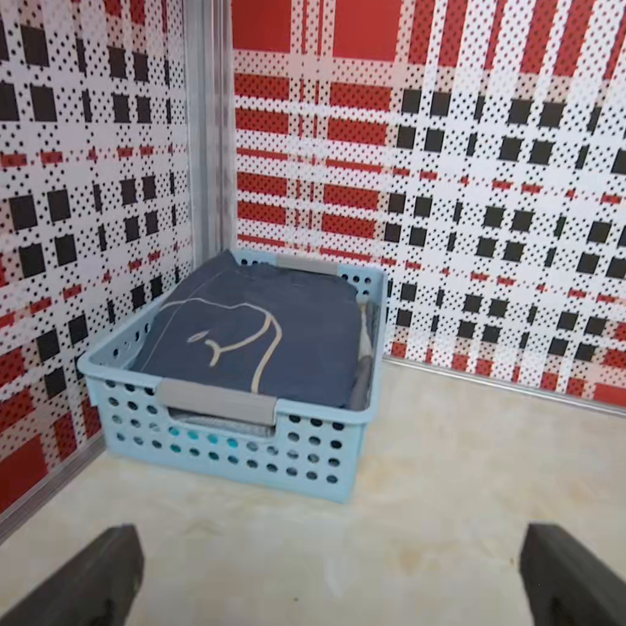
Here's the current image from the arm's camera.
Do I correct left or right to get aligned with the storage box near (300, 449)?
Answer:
I'm going with left.
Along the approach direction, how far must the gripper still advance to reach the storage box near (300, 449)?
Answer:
About 0.155 m.
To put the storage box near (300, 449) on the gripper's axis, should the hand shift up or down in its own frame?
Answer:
Move down.
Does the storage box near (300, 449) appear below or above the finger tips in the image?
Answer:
In the image, the storage box near (300, 449) is above the finger tips.
